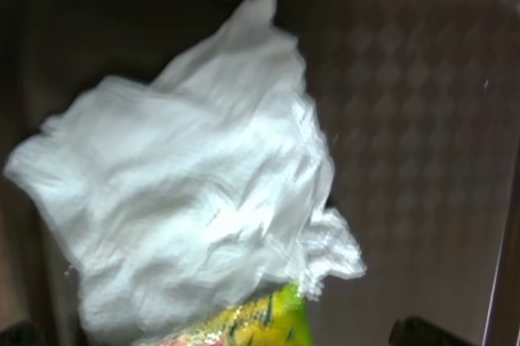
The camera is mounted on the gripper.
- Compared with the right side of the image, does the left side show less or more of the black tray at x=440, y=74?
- less
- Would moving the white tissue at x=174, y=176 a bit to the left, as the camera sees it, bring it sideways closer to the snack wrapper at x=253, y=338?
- no
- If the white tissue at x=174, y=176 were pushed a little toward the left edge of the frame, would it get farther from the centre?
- yes
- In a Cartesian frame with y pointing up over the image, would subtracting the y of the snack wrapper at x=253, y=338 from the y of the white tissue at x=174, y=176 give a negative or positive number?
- positive
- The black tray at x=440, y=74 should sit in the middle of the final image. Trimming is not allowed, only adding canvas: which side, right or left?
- right
